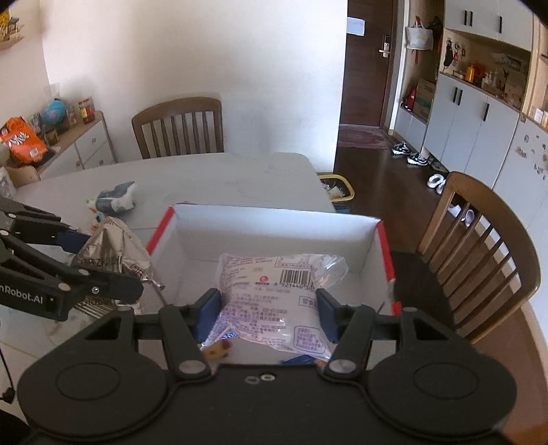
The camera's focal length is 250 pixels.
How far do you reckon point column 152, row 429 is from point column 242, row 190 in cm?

46.6

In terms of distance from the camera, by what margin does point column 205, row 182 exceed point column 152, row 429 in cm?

47.1

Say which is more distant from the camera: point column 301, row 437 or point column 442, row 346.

point column 442, row 346

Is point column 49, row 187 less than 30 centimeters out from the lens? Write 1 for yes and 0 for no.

0

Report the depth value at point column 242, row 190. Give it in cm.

48.4

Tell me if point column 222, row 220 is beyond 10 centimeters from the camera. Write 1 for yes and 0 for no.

1

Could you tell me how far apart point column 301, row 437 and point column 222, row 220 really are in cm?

29.1

